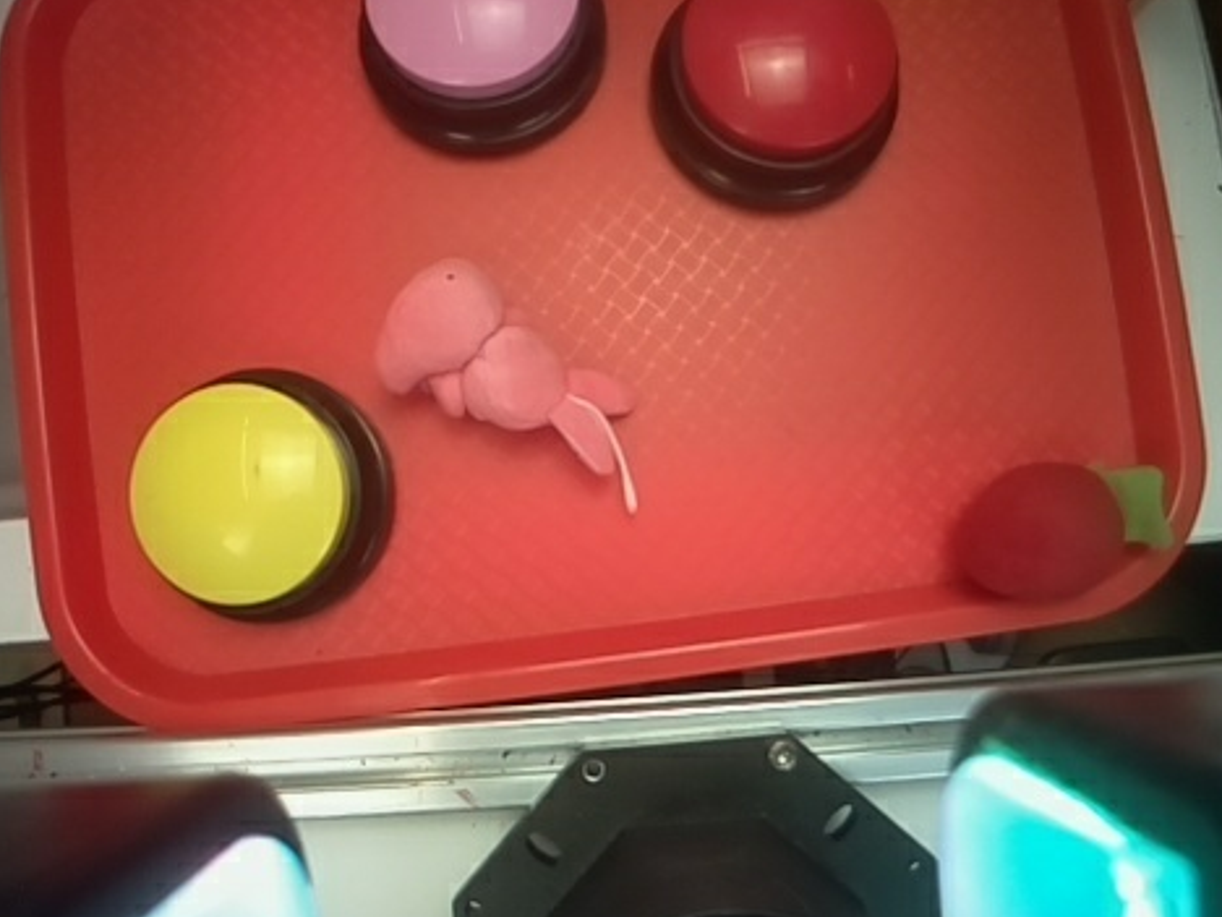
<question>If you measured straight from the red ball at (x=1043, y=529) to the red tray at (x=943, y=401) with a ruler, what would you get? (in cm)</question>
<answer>approx. 5.8 cm</answer>
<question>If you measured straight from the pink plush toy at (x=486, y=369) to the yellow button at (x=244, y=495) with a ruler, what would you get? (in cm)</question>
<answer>approx. 8.3 cm</answer>
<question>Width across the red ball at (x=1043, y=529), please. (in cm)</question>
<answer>approx. 5.3 cm</answer>
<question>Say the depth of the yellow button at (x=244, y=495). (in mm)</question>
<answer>approx. 259 mm</answer>
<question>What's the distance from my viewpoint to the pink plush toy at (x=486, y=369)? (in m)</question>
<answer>approx. 0.271 m</answer>
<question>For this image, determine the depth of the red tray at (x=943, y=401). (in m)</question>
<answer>approx. 0.304 m</answer>
